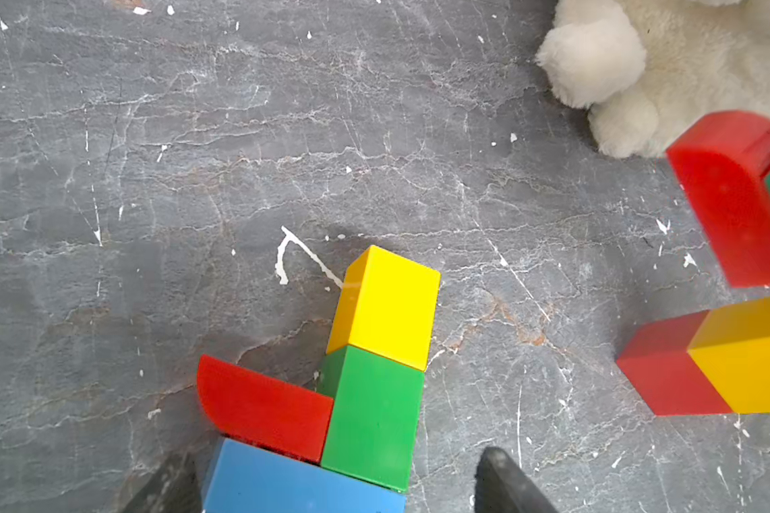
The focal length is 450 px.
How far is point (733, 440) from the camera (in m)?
0.243
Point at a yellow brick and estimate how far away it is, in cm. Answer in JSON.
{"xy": [766, 352], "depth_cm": 17.7}
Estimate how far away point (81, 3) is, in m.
0.217
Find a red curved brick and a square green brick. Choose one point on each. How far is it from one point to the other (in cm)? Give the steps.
Red curved brick: at (259, 408), depth ≈ 14.8 cm
Square green brick: at (375, 389), depth ≈ 16.2 cm
Gap across the image ≈ 3.9 cm
Depth gap = 16.2 − 14.8 = 1.4 cm
Straight-line distance = √(gap across the image² + depth gap²) = √(3.9² + 1.4²) = 4.1 cm
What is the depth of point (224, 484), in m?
0.138
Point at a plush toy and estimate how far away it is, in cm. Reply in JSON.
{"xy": [708, 15], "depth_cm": 24.3}
